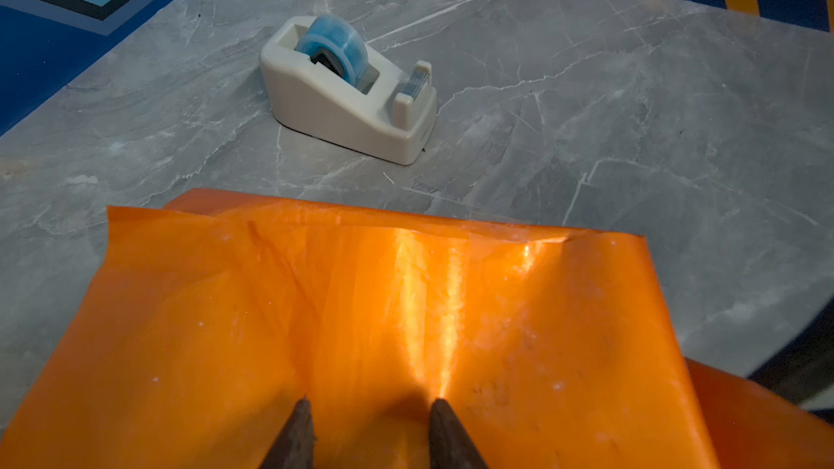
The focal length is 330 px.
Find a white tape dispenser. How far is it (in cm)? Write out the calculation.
Pixel: (342, 95)
Endpoints: (260, 55), (436, 113)
Size in the image = sqrt((436 - 260)**2 + (113 - 55)**2) = 185 px
True size ~ 11.9 cm
Distance from the camera = focal length * true size / size in the image = 330 * 11.9 / 185 = 21.2 cm
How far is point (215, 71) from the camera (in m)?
0.284
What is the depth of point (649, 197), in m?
0.208
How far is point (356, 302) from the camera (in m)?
0.109
